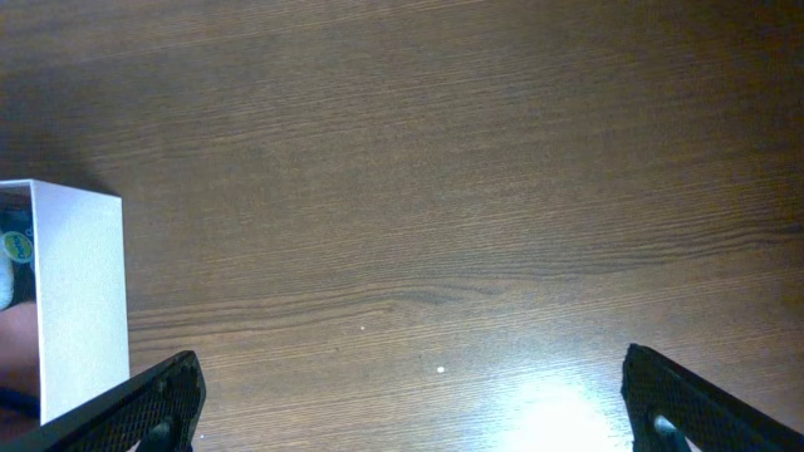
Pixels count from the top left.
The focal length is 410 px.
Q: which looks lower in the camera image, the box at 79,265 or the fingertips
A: The fingertips
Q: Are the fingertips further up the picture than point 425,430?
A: Yes
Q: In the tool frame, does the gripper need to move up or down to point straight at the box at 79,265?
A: Down
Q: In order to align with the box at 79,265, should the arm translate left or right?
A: Left
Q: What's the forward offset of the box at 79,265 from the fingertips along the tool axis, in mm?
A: 194 mm
